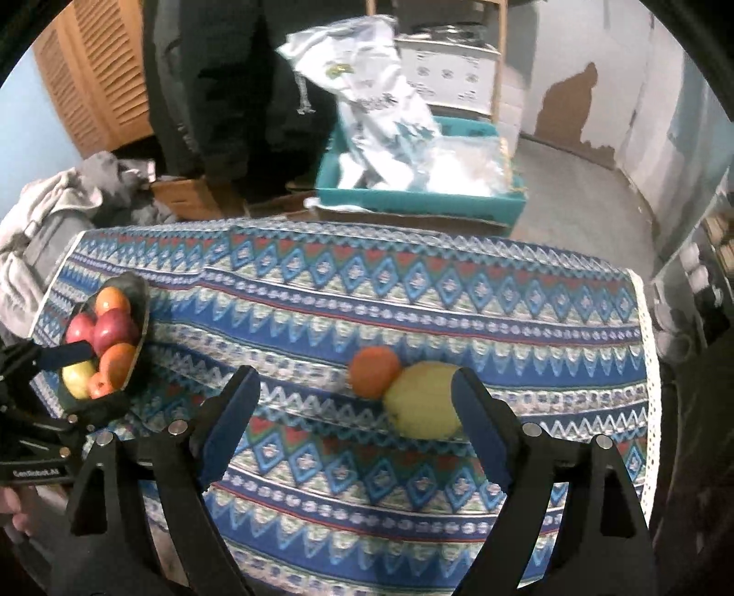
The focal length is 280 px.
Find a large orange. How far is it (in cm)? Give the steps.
Pixel: (375, 367)
Opposite edges: (354, 393), (389, 348)
Apparent size = sqrt((389 - 354)**2 + (393 - 348)**2) = 57 px
True size ~ 4.9 cm
Depth = focal length * true size / apparent size = 280 * 4.9 / 57 = 24.1 cm
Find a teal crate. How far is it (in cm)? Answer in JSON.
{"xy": [503, 210], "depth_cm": 39.8}
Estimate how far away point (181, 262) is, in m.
0.365
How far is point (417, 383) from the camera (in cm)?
20.2
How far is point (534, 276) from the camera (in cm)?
28.4
